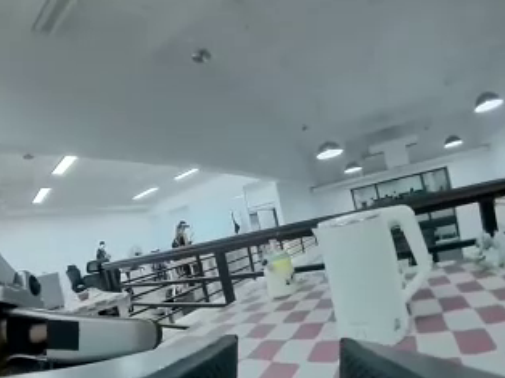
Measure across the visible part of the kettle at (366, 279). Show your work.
True size: about 19.5 cm
Opposite edges: (329, 289), (431, 264)
Size in pixels = sqrt((431 - 329)^2 + (289 - 264)^2) = 105 px
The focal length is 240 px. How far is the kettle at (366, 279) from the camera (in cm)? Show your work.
Depth = focal length * true size / size in pixels = 240 * 19.5 / 105 = 44.6 cm
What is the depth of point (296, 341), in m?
0.520
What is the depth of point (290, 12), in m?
2.425
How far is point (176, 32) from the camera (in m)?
2.335
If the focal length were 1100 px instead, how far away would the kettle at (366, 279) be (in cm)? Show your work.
Depth = focal length * true size / size in pixels = 1100 * 19.5 / 105 = 204.3 cm
